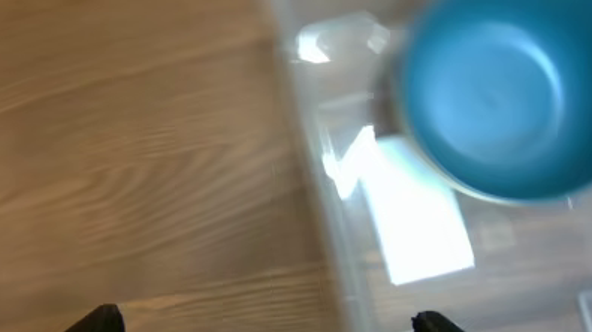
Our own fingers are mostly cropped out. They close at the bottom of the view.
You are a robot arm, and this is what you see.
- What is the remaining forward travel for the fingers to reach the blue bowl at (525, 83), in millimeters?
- about 316 mm
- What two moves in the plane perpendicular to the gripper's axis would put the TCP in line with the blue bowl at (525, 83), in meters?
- right 0.209 m and down 0.048 m
